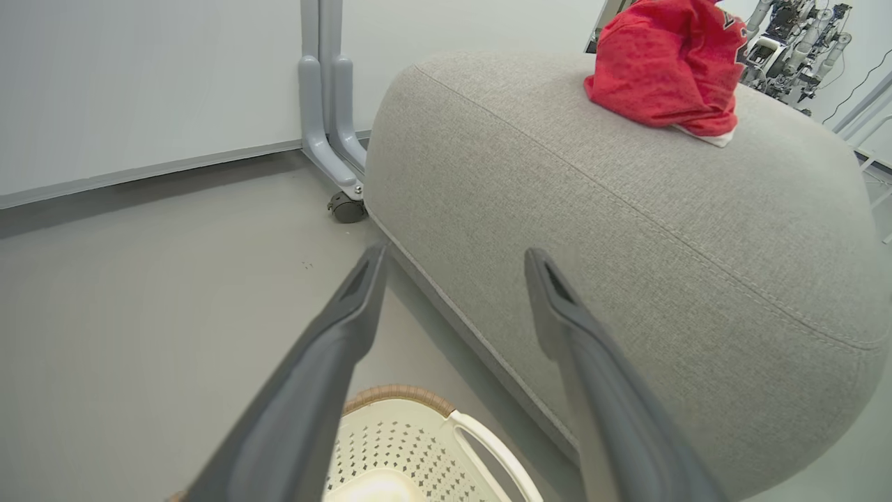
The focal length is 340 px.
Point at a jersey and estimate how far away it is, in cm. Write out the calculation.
Location: (662, 70)
Edge pixels: (597, 37), (739, 79)
Size in pixels = sqrt((739 - 597)^2 + (79 - 37)^2) = 148 px
Real size: about 12.8 cm
Distance = focal length * real size / size in pixels = 340 * 12.8 / 148 = 29.4 cm
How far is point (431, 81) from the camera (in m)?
0.376
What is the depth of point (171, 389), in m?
0.371
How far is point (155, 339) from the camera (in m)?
0.405
